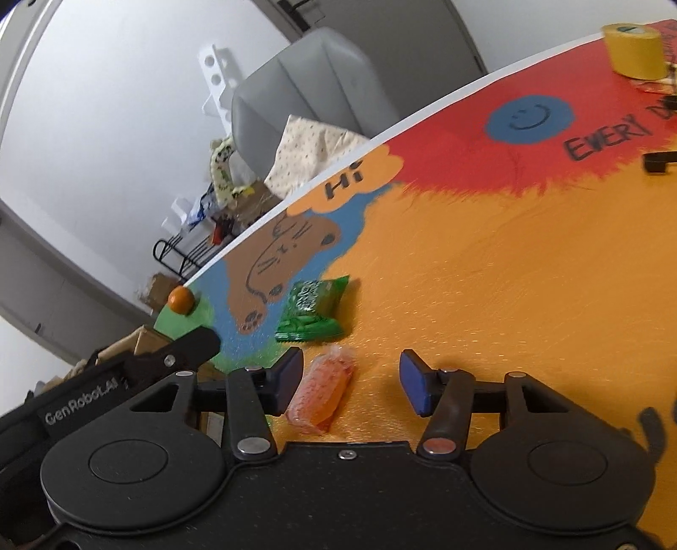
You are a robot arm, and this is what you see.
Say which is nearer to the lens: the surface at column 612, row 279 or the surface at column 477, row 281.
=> The surface at column 612, row 279.
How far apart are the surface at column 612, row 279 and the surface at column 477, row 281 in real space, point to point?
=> Looks like 3.4 inches.
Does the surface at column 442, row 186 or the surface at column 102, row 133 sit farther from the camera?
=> The surface at column 102, row 133, I'd say.
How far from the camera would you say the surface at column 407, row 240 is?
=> Approximately 9.5 inches.
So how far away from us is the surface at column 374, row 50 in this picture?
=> Approximately 53.0 inches.
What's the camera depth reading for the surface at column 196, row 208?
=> Somewhere near 69.7 inches.
